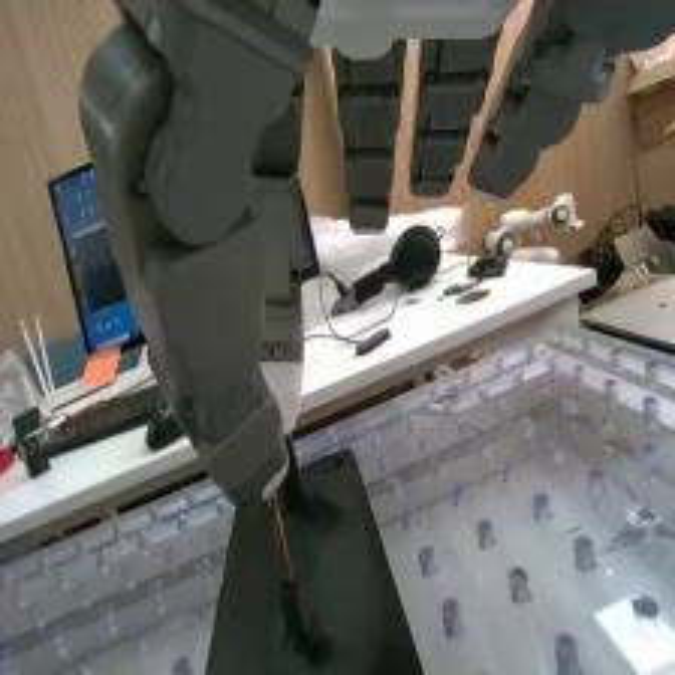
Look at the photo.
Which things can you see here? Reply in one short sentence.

I can see a grey robotic hand, a thin rod, a black plate, a lit screen, a keyboard, a small white robot arm and a clear studded surface.

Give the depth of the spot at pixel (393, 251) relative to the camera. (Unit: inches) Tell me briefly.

The distance between the lens and the spot at pixel (393, 251) is 35.2in.

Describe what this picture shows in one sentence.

A grey robotic hand holds a thin rod over a black plate on a clear studded surface, with a cluttered white desk behind it.

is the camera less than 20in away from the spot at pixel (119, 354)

No.

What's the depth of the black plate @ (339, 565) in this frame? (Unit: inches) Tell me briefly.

The black plate @ (339, 565) is at a depth of 6.4in.

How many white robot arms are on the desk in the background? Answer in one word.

One

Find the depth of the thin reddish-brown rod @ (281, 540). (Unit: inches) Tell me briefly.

From where the picture was taken, the thin reddish-brown rod @ (281, 540) is about 5.8in away.

